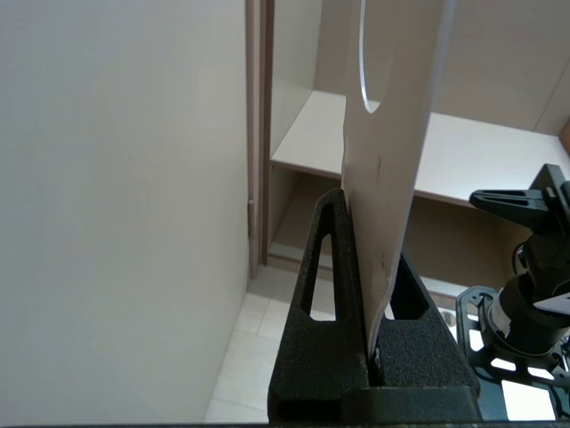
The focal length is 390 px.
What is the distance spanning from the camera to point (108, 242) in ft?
1.419

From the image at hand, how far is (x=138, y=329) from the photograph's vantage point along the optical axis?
0.526 meters

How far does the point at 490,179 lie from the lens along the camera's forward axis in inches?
40.69

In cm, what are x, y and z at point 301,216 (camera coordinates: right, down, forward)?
(6.5, 1.1, 145.1)

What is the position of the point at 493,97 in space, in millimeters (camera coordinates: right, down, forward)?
(682, -382, 1214)

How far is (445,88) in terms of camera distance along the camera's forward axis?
124.1 cm

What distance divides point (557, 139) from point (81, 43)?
4.562ft

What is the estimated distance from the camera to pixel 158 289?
0.570m

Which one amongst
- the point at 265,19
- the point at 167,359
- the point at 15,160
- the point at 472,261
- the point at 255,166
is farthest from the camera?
the point at 472,261

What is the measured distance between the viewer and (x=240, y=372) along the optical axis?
104.6 cm

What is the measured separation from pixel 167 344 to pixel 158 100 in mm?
382

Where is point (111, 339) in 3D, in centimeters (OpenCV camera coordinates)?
(-20.3, 14.7, 46.4)

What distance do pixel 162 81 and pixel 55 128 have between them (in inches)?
7.57

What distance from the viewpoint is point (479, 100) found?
1.233m

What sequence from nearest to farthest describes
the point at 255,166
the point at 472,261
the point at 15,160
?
1. the point at 15,160
2. the point at 255,166
3. the point at 472,261

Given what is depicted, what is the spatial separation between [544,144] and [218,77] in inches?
42.72

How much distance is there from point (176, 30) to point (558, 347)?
2.096ft

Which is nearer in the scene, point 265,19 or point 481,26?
point 265,19

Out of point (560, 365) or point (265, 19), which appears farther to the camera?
point (265, 19)

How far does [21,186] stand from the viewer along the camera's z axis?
310 millimetres

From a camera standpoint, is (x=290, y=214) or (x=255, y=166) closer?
(x=255, y=166)

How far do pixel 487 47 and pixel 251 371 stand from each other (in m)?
1.173

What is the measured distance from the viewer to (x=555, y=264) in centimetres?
37.5
